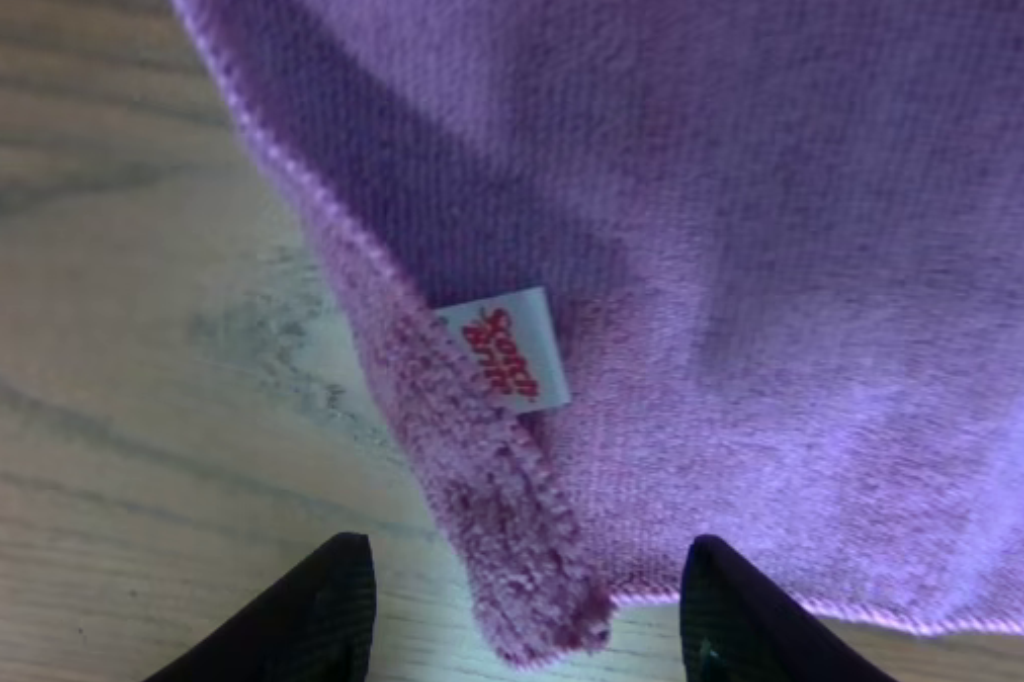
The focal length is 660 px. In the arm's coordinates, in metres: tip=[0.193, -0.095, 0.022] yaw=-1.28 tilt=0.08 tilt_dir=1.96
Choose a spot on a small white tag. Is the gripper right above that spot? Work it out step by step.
Small white tag: pixel (500, 326)
Going straight down, the gripper lands at: (519, 541)
Gap right in the picture ≈ -0.005 m
Gap up in the picture ≈ 0.024 m
Picture right, in the arm's axes = (cos(yaw), sin(yaw)) = (cos(-1.28), sin(-1.28)) = (0.287, -0.958)
Picture up, in the arm's axes = (-sin(yaw), cos(yaw)) = (0.958, 0.287)
Move = gap right × picture right + gap up × picture up = -0.005 × (0.287, -0.958) + 0.024 × (0.958, 0.287) = (0.022, 0.012) m
New position = tip + move = (0.193, -0.095) + (0.022, 0.012) = (0.215, -0.083) m
Length of the move = √(0.022² + 0.012²) = 0.025 m
Lined up (within 0.02 m)? 0.025 ≥ 0.02, so no
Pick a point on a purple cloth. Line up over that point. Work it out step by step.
Purple cloth: pixel (810, 171)
Going straight down, the gripper lands at: (519, 541)
Gap right in the picture ≈ 0.041 m
Gap up in the picture ≈ 0.051 m
Picture right, in the arm's axes = (cos(yaw), sin(yaw)) = (cos(-1.28), sin(-1.28)) = (0.287, -0.958)
Picture up, in the arm's axes = (-sin(yaw), cos(yaw)) = (0.958, 0.287)
Move = gap right × picture right + gap up × picture up = 0.041 × (0.287, -0.958) + 0.051 × (0.958, 0.287) = (0.061, -0.025) m
New position = tip + move = (0.193, -0.095) + (0.061, -0.025) = (0.254, -0.120) m
Length of the move = √(0.061² + (-0.025)²) = 0.066 m
Lined up before moving (within 0.02 m)? 0.066 ≥ 0.02, so no
